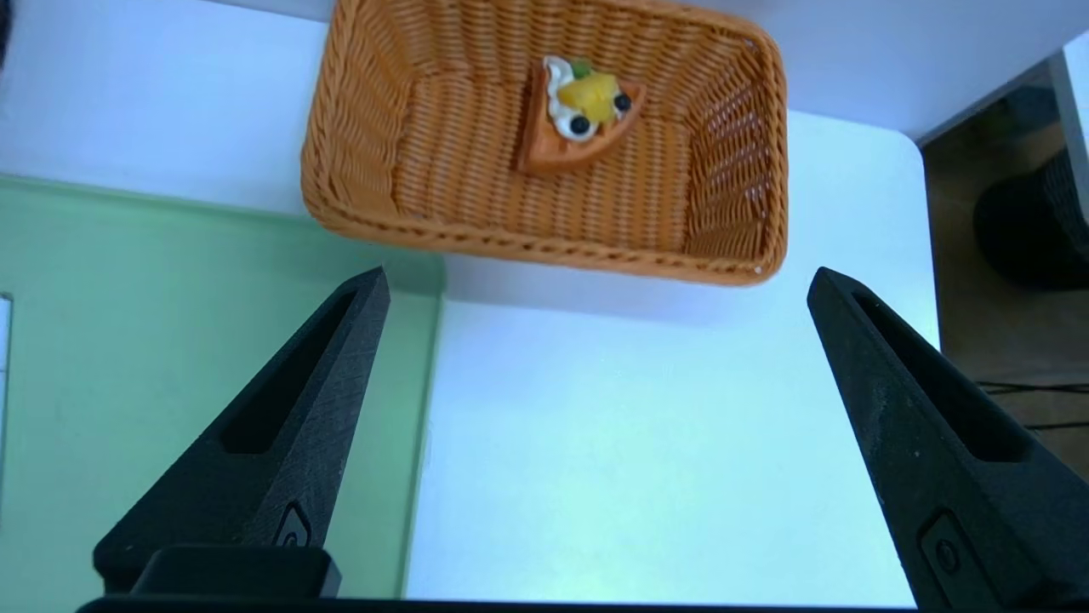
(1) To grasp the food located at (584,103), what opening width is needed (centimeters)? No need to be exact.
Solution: 7
